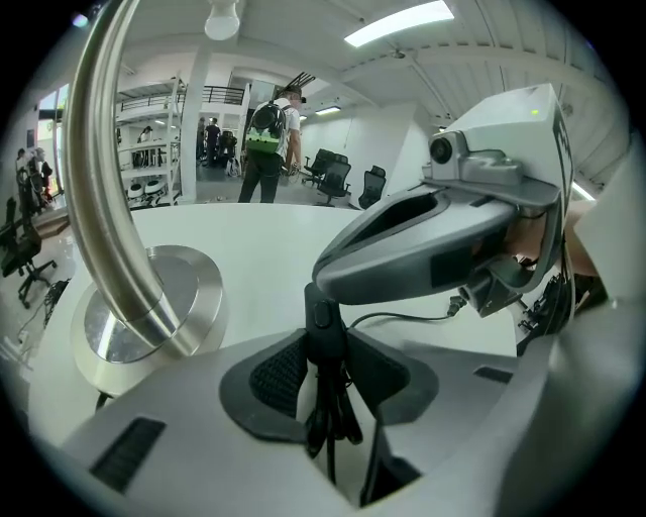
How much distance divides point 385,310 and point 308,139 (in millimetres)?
6140

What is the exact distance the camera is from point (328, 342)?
0.100m

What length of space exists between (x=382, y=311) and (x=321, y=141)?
5.398 m

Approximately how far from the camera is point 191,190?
198.7 centimetres

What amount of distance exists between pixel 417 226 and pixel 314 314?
0.295 feet

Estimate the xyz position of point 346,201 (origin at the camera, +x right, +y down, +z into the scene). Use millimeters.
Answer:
(575, -1393, 3725)

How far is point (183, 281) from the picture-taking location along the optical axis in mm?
104

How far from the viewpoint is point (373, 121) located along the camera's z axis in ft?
9.025

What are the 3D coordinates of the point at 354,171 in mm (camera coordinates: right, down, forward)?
(766, -2126, 3483)

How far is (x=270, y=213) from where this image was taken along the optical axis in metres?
0.336

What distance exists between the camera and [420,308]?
19.8 cm

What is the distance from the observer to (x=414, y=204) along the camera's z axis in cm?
9.9

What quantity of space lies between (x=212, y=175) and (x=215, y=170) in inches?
22.34

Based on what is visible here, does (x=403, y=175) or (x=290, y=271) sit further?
(x=403, y=175)

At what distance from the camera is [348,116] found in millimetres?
3234

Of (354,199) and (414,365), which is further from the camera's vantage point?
(354,199)

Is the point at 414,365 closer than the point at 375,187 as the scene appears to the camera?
Yes

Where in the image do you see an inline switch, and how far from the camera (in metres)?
[323,333], 0.104 metres
